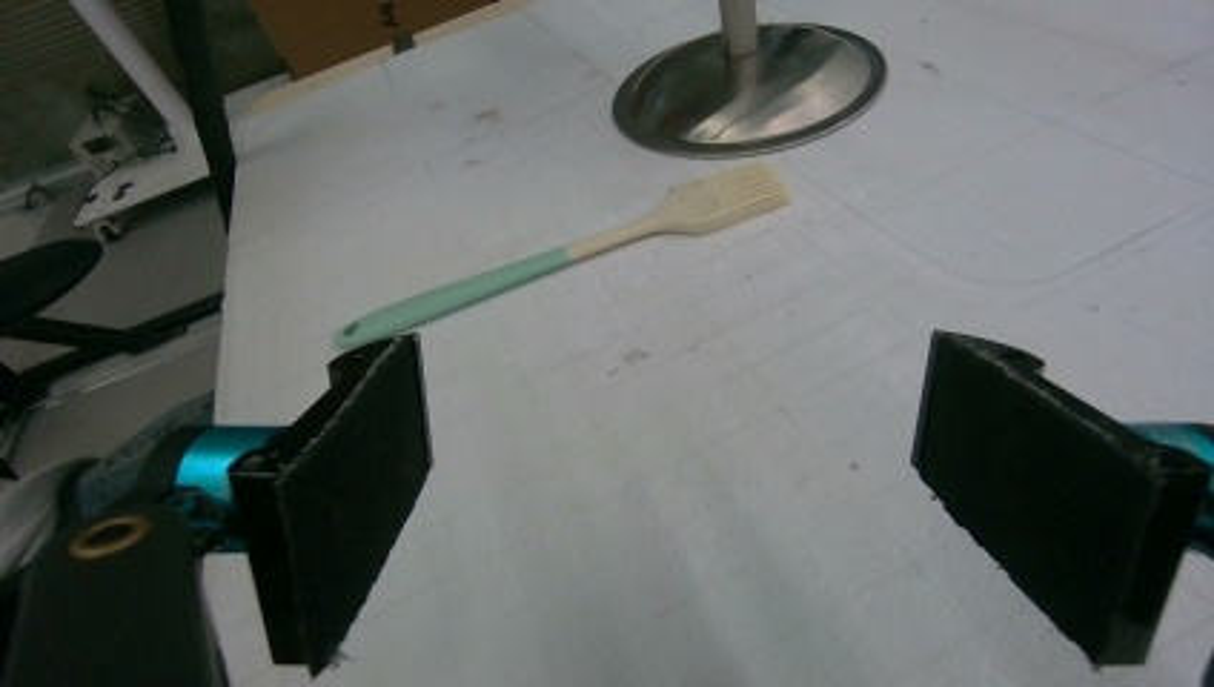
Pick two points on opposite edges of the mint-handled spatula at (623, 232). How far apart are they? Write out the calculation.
Real span ≈ 19.8 cm
Opposite edges: (348, 324), (780, 180)
Span in the image = √((780 - 348)² + (324 - 180)²) = 455 px
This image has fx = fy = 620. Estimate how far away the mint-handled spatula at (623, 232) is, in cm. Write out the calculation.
Depth = focal length · real span / span in the image = 620 · 19.8 / 455 = 27.0 cm
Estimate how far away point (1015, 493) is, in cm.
7.7
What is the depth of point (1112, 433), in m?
0.064
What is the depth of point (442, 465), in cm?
21.3
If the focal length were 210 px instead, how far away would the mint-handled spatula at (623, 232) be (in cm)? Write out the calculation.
Depth = focal length · real span / span in the image = 210 · 19.8 / 455 = 9.1 cm
